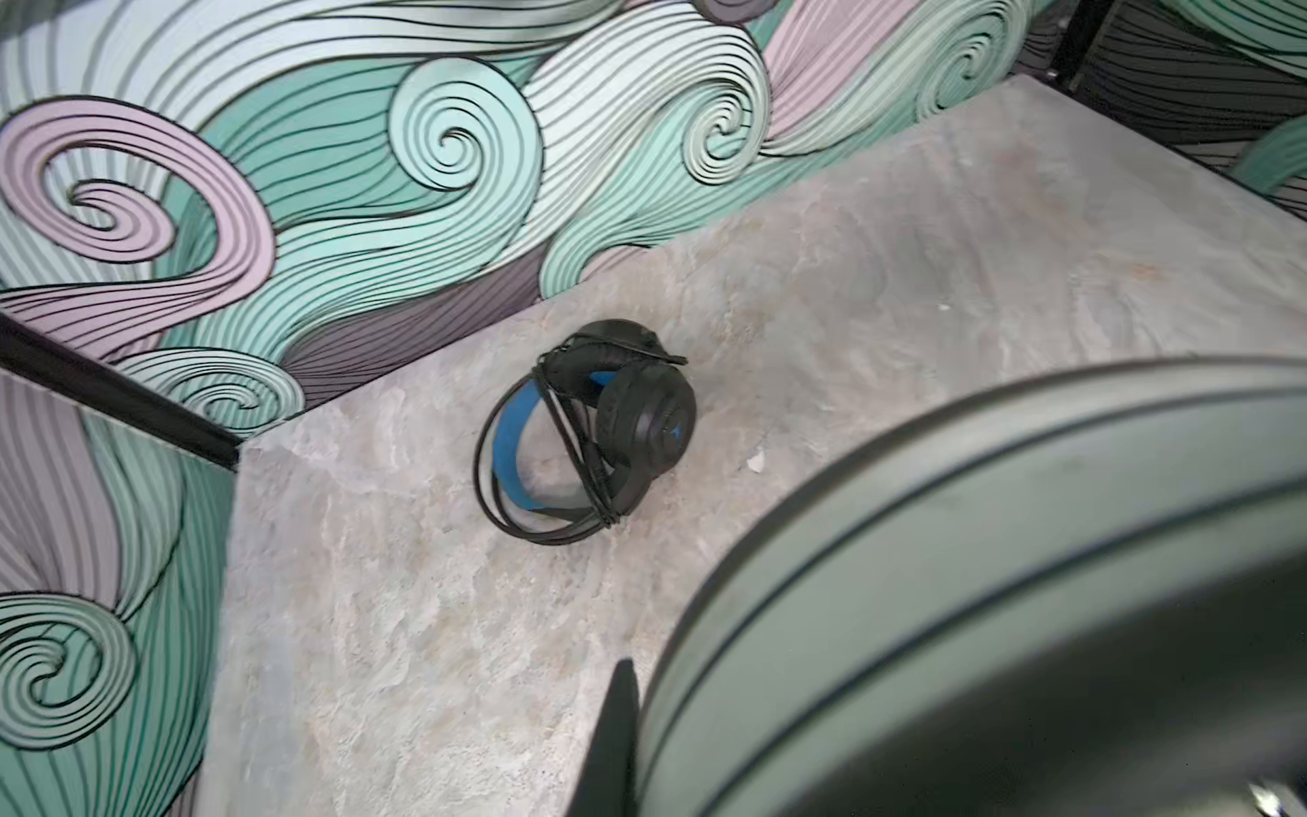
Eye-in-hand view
**Is the black headphones located at column 610, row 370 more than 50 cm wide? Return a boolean.**
false

**Express, in the camera's frame, the shift needed to bring the blue inner headband located at column 514, row 415 to the location of the black headphones located at column 610, row 370: left/right, up/down, forward/back.**
right by 10.4 cm; up by 3.7 cm; back by 6.8 cm

